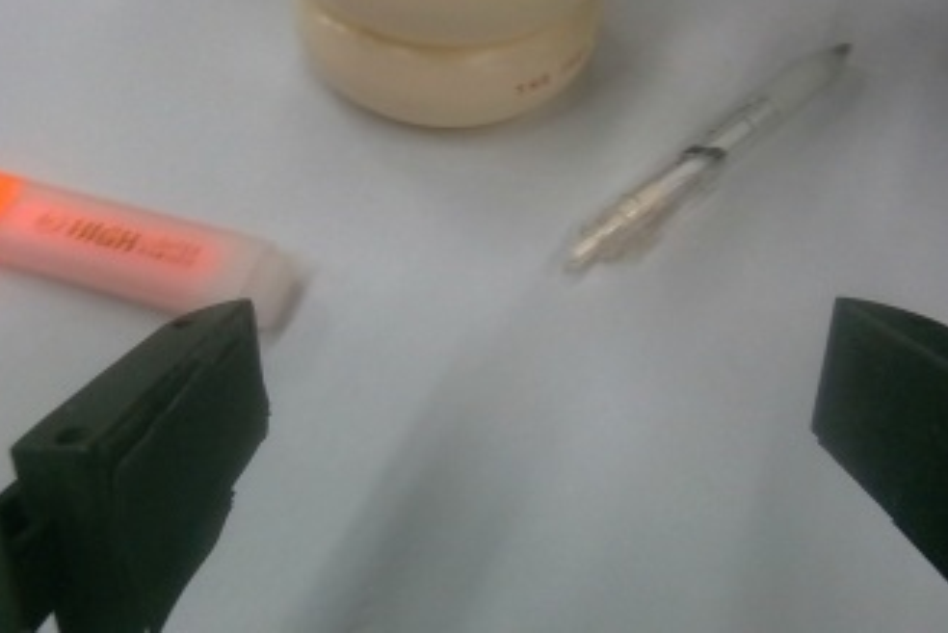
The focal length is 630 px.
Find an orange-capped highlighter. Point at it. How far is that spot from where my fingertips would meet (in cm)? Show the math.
Where the fingertips would meet: pixel (530, 328), depth ≈ 11.4 cm
Orange-capped highlighter: pixel (171, 264), depth ≈ 16.1 cm
Forward = object depth − fingertip depth = 16.1 − 11.4 = 4.7 cm
Right of the fingertips ≈ -8.8 cm
Down from the fingertips ≈ -1.3 cm
Total distance = √(forward² + right² + down²) = √(4.7² + (-8.8)² + (-1.3)²) = 10.1 cm
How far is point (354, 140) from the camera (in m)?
0.203
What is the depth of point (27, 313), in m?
0.167
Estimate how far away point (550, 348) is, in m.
0.171
